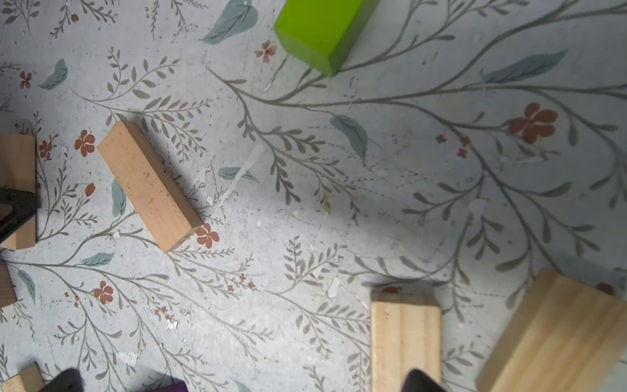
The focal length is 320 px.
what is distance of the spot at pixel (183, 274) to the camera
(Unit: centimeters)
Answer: Roughly 18.4 cm
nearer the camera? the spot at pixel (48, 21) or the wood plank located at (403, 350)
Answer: The wood plank located at (403, 350)
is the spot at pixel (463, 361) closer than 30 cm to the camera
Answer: Yes
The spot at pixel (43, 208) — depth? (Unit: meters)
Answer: Roughly 0.195 m
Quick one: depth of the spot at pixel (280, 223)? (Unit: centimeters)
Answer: Roughly 17.6 cm
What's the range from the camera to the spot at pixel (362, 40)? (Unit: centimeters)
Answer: Roughly 16.8 cm
